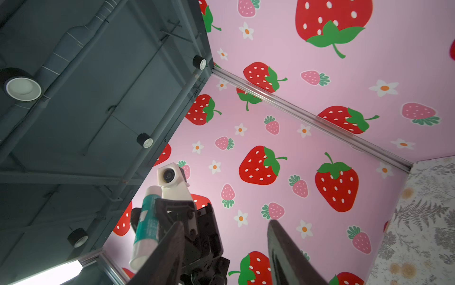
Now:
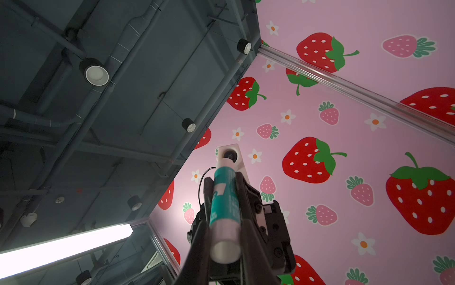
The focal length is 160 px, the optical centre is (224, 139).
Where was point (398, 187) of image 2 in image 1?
[322, 179]
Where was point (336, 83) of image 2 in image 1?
[275, 101]
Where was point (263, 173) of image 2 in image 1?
[223, 181]
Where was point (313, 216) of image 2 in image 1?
[267, 213]
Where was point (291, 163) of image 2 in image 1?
[246, 170]
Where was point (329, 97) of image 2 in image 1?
[271, 112]
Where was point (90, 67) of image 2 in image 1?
[14, 78]
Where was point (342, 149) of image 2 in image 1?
[283, 154]
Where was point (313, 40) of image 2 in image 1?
[255, 67]
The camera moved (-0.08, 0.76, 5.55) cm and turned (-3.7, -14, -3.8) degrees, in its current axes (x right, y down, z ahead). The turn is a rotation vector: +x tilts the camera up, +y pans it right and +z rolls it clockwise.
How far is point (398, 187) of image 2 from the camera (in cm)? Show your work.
In image 1: (322, 179)
Lens distortion: small
Corrected for the turn = (322, 179) rotated by (3.7, 14, 3.8) degrees = (381, 184)
Shift in x = 381 - 398 = -17 px
Pixels from centre = 381 - 224 = 157 px
Depth = (focal length * move right - pixels from centre * move ahead) / shift = (160 * (-0.08) - 157 * 5.55) / (-17) = (-12.8 - 871.35) / (-17) = -884.15 / (-17) = 52.0 cm
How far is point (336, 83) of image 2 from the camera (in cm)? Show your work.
In image 1: (275, 101)
Lens distortion: small
Corrected for the turn = (275, 101) rotated by (3.7, 14, 3.8) degrees = (328, 90)
Shift in x = 328 - 336 = -8 px, too small to triangulate
Depth: about 64.0 cm
